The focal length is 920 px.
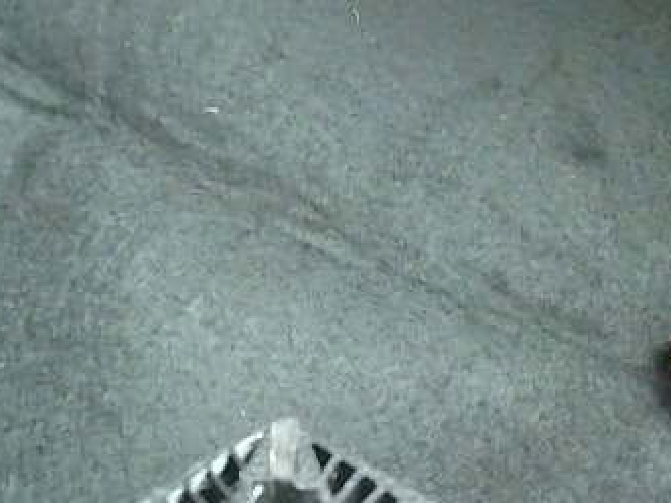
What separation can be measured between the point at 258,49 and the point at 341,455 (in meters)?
0.122

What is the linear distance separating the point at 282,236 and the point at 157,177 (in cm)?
2.8

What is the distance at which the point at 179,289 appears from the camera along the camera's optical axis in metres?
0.182

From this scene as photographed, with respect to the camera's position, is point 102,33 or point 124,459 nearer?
point 124,459

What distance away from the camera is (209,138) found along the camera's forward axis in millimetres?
200

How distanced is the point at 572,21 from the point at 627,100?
2.6 centimetres

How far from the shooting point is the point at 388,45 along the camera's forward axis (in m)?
0.226

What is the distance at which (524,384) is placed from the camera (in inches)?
7.62

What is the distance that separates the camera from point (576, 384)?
7.75 inches

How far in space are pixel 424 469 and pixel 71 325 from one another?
0.073 m

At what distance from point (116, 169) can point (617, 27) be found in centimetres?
14.1

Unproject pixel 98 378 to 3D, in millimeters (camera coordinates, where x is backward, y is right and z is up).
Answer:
(-170, -44, -23)

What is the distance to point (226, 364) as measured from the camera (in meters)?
0.178

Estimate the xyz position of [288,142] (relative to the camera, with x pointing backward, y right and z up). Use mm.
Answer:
(-205, -10, 24)

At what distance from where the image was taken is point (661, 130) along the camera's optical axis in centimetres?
23.8

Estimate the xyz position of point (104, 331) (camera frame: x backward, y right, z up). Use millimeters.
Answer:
(-174, -43, -15)

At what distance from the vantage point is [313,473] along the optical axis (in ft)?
0.379

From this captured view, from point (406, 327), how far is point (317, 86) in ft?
0.200

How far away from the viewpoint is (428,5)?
235mm
